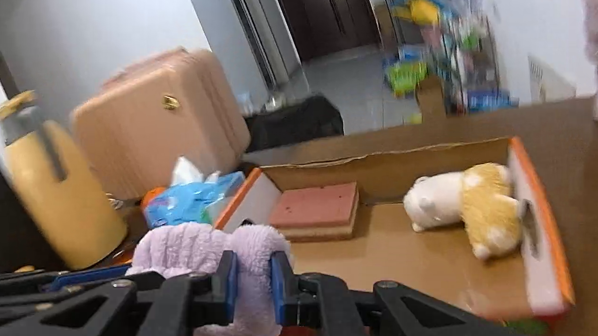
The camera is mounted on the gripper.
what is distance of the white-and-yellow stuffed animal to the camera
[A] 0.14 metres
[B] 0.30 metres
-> B
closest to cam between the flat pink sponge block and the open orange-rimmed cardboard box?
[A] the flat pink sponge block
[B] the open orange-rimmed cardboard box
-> B
